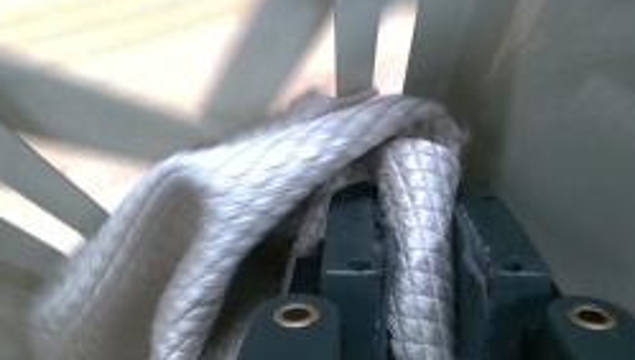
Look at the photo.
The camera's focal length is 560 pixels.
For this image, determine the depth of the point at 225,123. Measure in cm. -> Looks like 21.9cm.
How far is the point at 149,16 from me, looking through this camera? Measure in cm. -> The camera is 23.8cm from the point at 149,16.
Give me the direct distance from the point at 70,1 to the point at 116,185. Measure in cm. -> Roughly 8.8cm.
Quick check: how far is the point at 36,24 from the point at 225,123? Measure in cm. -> About 9.3cm apart.
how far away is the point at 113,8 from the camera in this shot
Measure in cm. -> I'd estimate 24.0cm.
